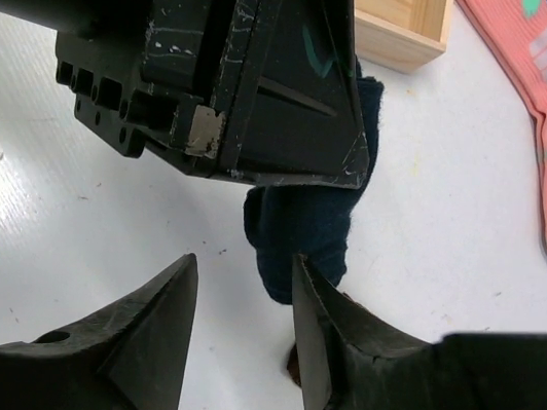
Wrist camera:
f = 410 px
How much does the wrist need to advance for the fingertips to be even with the fabric at column 509, row 6? In cm, please. Leave out the unit. 32.4
Checking alignment with the fabric at column 509, row 6: does the arm go left or right? right
